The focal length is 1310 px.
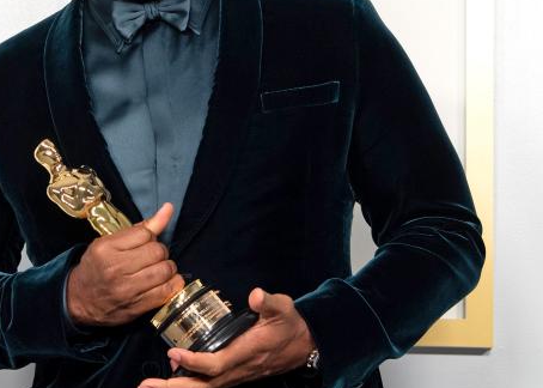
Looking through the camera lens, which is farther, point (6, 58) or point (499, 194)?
point (499, 194)

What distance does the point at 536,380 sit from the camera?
7.88 ft

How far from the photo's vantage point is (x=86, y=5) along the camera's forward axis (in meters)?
1.79

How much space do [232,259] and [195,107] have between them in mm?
203

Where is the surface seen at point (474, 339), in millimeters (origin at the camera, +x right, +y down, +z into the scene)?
(362, 260, 2372)

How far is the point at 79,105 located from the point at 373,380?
0.51 metres

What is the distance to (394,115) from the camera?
1.66m

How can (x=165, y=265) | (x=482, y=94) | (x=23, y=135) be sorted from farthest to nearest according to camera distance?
(x=482, y=94)
(x=23, y=135)
(x=165, y=265)

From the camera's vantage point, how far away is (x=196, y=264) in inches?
62.2

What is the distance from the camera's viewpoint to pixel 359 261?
7.84ft

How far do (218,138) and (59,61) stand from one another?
0.27 m

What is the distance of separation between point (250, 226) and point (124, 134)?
201 mm

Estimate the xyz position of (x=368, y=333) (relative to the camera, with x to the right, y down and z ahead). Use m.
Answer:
(0.11, 0.16, 1.51)

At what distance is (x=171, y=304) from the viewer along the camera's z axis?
1.43 meters

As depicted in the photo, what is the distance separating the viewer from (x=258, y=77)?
5.38 ft

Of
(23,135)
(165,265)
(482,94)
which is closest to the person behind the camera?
(165,265)

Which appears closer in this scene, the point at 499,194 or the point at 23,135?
the point at 23,135

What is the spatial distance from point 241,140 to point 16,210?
0.34 m

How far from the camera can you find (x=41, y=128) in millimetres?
1704

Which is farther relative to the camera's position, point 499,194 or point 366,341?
point 499,194

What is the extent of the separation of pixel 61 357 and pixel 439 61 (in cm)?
110

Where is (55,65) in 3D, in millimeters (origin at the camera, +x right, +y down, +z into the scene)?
(-285, -170, 1709)

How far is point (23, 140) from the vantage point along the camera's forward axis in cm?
171
